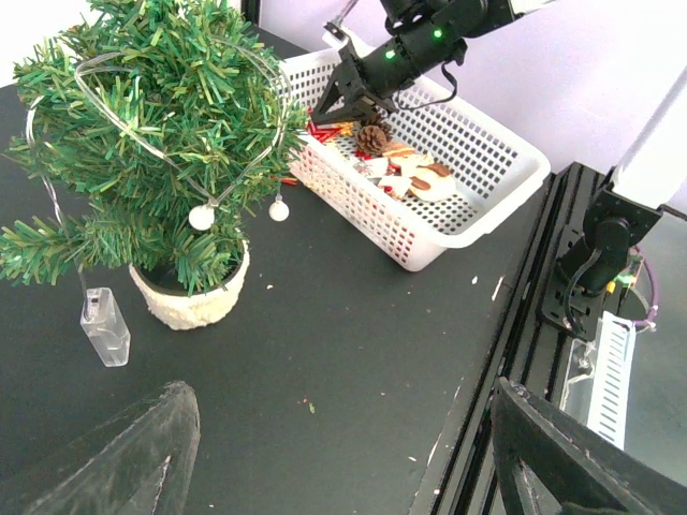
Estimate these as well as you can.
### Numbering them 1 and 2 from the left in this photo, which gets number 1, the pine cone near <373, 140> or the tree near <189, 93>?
the tree

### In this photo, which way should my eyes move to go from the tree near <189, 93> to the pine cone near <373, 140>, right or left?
right

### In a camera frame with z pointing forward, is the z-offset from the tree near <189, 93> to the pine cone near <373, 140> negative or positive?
positive

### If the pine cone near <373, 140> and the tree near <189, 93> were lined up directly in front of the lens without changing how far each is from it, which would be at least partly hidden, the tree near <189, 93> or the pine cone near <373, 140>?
the pine cone

